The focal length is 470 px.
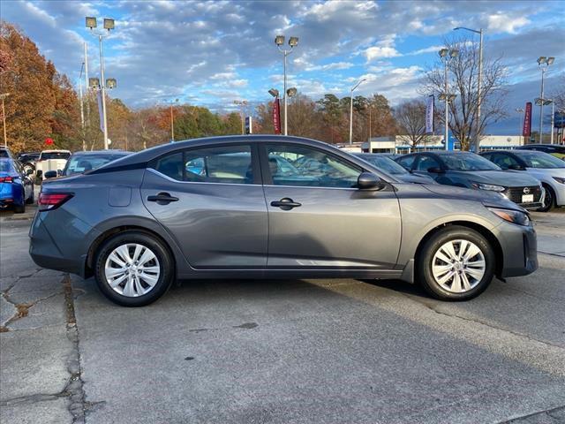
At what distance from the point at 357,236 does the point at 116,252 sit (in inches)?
91.1

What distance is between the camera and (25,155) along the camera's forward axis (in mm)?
35375

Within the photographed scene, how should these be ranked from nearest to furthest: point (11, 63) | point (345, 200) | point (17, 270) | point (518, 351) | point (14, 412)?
point (14, 412) → point (518, 351) → point (345, 200) → point (17, 270) → point (11, 63)

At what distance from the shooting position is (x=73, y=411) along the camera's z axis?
2822 mm

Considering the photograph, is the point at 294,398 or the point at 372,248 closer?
the point at 294,398

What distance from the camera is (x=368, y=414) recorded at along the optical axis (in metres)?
2.70

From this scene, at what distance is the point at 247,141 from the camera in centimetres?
463

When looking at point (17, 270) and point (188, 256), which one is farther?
point (17, 270)

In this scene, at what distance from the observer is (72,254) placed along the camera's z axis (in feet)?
14.7

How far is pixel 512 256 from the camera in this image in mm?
4562

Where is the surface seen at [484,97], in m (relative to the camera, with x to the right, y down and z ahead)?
(10.03, -5.68, 23.17)

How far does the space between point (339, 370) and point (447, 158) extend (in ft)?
27.3

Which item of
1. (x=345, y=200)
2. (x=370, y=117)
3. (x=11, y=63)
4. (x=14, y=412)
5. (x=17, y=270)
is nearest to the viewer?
(x=14, y=412)

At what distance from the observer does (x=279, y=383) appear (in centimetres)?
308

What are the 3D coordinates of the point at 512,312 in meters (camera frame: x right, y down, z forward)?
(2.15, 0.94, 4.36)

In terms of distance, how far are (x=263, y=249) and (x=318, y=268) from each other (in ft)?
1.83

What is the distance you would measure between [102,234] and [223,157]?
1374 mm

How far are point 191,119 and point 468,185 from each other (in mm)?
71396

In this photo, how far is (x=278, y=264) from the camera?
4.48 m

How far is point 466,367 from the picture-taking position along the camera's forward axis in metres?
3.27

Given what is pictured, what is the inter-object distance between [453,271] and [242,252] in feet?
6.79

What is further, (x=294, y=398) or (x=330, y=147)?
(x=330, y=147)

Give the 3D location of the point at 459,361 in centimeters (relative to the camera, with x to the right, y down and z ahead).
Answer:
(127, 108, 335)
